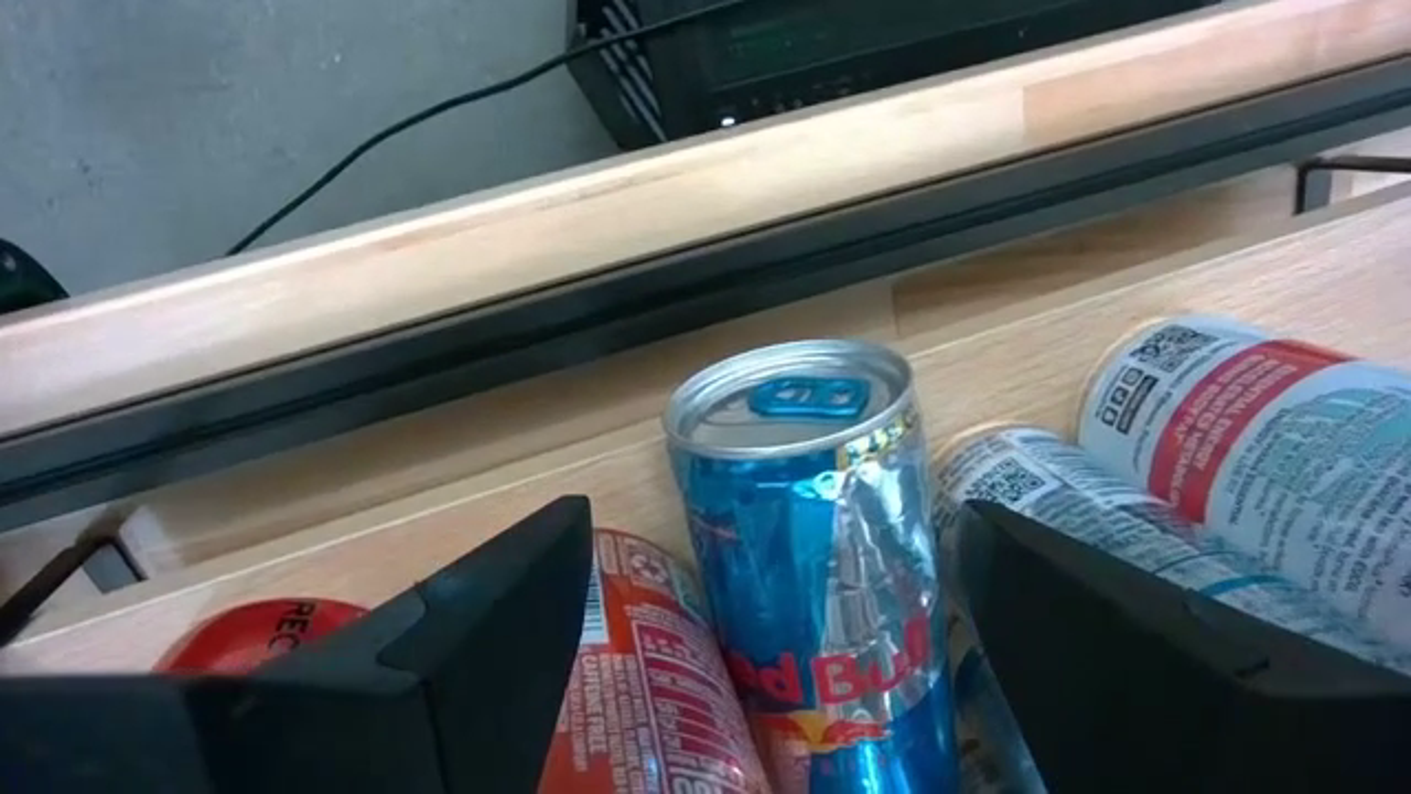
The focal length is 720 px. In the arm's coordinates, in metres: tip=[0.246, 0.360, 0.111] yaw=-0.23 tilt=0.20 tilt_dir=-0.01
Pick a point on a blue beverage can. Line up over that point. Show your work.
Blue beverage can: pixel (796, 442)
Going straight down, the gripper lands at: (743, 472)
Offset right in the image ~ 0.010 m
Offset up in the image ~ 0.006 m
Image right, in the arm's axes = (cos(yaw), sin(yaw)) = (cos(-0.23), sin(-0.23)) = (0.974, -0.228)
Image up, in the arm's axes = (-sin(yaw), cos(yaw)) = (0.228, 0.974)
Move = offset right * image right + offset up * image up = 0.010 * (0.974, -0.228) + 0.006 * (0.228, 0.974) = (0.011, 0.004) m
New position = tip + move = (0.246, 0.360) + (0.011, 0.004) = (0.257, 0.364) m
Length of the move = sqrt(0.011**2 + 0.004**2) = 0.012 m
Lined up to begin with (within 0.02 m)? 0.012 < 0.02, so yes
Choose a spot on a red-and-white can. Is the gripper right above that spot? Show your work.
Red-and-white can: pixel (1242, 420)
Going straight down, the gripper lands at: (743, 472)
Offset right in the image ~ 0.111 m
Offset up in the image ~ 0.001 m
Image right, in the arm's axes = (cos(yaw), sin(yaw)) = (cos(-0.23), sin(-0.23)) = (0.974, -0.228)
Image up, in the arm's axes = (-sin(yaw), cos(yaw)) = (0.228, 0.974)
Move = offset right * image right + offset up * image up = 0.111 * (0.974, -0.228) + 0.001 * (0.228, 0.974) = (0.108, -0.024) m
New position = tip + move = (0.246, 0.360) + (0.108, -0.024) = (0.354, 0.336) m
Length of the move = sqrt(0.108**2 + (-0.024)**2) = 0.111 m
Lined up (within 0.02 m)? 0.111 >= 0.02, so no
